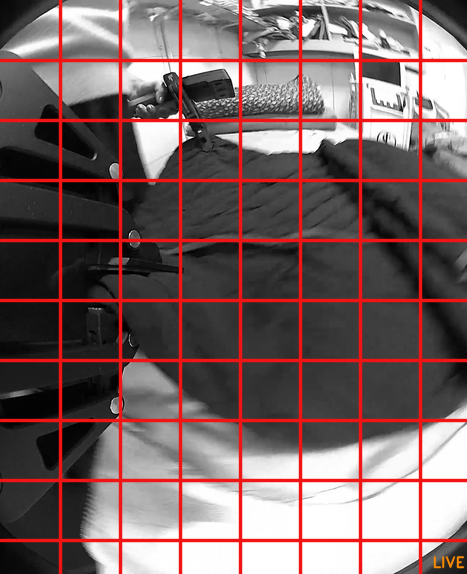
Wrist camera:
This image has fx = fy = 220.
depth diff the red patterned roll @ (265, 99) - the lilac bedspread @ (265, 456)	48.6 centimetres
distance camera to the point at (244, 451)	10.8 centimetres
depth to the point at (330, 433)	10.4 centimetres
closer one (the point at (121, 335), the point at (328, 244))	The point at (121, 335)
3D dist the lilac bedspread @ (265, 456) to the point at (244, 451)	1.3 centimetres
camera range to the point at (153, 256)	9.6 centimetres
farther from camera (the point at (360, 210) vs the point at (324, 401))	The point at (360, 210)
